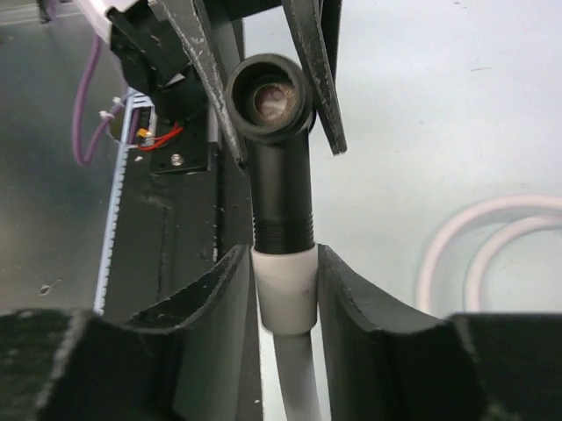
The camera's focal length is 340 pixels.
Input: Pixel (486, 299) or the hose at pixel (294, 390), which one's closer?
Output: hose at pixel (294, 390)
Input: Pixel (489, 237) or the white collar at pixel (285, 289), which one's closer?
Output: white collar at pixel (285, 289)
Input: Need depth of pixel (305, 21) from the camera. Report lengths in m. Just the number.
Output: 0.103
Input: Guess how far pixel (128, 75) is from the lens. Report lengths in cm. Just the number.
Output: 35.5
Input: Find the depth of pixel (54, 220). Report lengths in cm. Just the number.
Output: 40.4
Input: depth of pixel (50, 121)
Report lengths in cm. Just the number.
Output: 47.8
